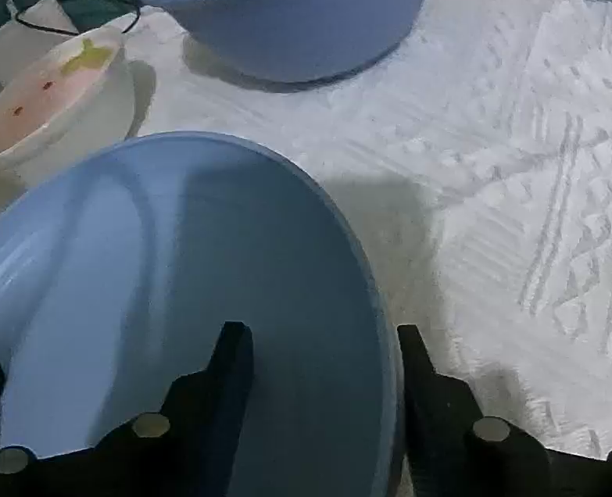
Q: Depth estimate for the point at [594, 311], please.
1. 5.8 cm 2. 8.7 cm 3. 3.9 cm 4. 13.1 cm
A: 4. 13.1 cm
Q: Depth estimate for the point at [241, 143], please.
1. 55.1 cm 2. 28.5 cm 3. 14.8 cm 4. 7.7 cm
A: 3. 14.8 cm
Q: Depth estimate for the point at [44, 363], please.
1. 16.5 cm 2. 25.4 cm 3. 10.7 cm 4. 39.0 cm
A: 1. 16.5 cm
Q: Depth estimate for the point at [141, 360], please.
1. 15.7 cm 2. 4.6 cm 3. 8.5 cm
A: 1. 15.7 cm
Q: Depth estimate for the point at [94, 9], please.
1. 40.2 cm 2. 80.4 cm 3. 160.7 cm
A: 1. 40.2 cm
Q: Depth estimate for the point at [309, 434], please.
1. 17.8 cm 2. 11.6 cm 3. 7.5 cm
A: 2. 11.6 cm
